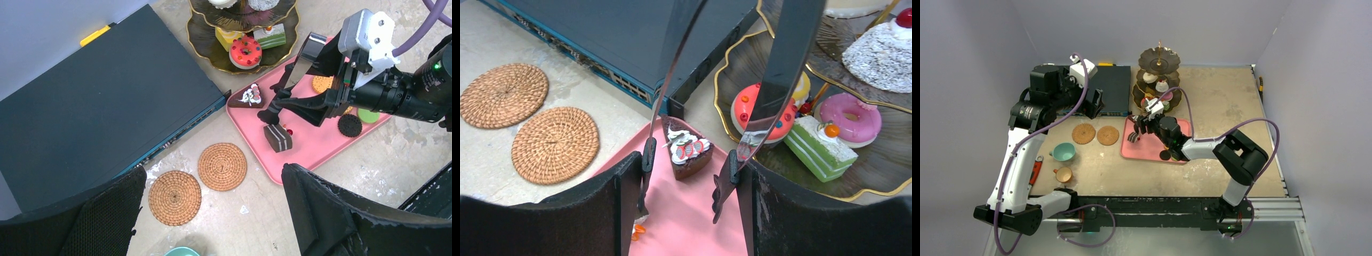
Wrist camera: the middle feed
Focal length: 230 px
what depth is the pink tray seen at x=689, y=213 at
237 mm
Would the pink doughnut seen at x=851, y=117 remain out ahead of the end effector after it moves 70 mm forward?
yep
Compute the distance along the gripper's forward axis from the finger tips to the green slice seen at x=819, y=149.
45 mm
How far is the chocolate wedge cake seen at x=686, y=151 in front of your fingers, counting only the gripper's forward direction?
46 mm
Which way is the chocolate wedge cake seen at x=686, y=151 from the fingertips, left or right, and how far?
left 2 mm
